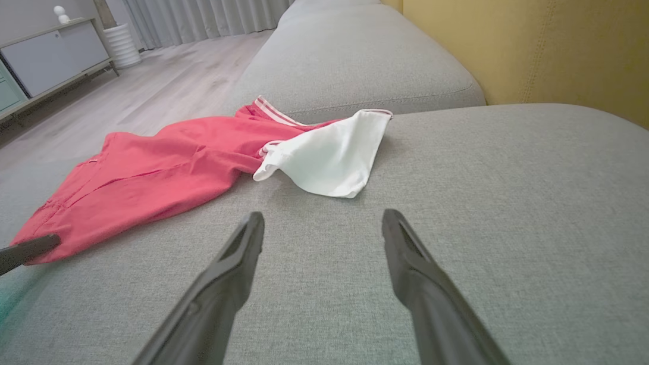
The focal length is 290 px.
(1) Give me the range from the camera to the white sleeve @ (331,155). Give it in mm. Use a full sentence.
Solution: Measured from the camera, the white sleeve @ (331,155) is 281mm away.
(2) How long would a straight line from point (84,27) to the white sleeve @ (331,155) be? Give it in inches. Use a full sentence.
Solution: The straight-line distance between point (84,27) and the white sleeve @ (331,155) is 119.8in.
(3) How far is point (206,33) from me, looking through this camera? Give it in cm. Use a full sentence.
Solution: Point (206,33) has a depth from the camera of 343.6cm.
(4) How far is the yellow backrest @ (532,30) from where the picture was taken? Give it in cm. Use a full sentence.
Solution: The estimated depth of the yellow backrest @ (532,30) from the camera is 47.3cm.
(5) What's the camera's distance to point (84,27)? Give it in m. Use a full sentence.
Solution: In camera coordinates, point (84,27) has a depth of 2.287m.
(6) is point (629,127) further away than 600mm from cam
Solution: Nope.
